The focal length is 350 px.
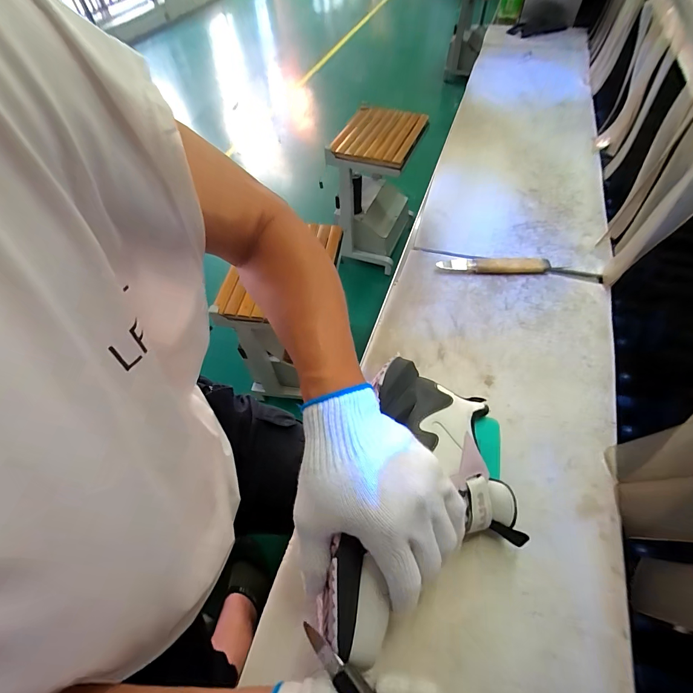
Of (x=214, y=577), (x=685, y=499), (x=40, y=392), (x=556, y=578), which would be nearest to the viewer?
(x=40, y=392)

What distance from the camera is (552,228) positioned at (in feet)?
1.95

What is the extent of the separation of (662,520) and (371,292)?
48.72 inches

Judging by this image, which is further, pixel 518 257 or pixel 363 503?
pixel 518 257

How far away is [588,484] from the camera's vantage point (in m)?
0.36

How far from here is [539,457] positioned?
1.240 feet

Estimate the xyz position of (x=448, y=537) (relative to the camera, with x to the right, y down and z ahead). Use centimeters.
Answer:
(7.6, 14.2, 25.9)

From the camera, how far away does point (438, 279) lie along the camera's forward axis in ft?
1.76

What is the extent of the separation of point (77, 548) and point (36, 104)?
0.24 m

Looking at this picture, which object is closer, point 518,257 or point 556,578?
point 556,578

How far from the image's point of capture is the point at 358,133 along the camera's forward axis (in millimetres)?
1325

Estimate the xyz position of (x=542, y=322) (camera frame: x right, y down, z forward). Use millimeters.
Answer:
(272, -34, 483)

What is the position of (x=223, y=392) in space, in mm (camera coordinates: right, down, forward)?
(-186, 69, 526)

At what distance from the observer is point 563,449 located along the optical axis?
380 mm

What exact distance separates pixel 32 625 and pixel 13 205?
0.703 feet

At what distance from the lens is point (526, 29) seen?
1.15 meters

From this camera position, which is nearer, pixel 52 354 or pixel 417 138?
pixel 52 354

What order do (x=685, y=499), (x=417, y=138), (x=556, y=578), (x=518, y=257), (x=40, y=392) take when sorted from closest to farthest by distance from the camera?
(x=40, y=392) → (x=685, y=499) → (x=556, y=578) → (x=518, y=257) → (x=417, y=138)

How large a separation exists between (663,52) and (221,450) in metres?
0.92

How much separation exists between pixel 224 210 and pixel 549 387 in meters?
0.41

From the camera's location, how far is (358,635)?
0.24 metres

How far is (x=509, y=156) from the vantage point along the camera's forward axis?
779mm

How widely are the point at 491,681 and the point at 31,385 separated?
1.294 feet
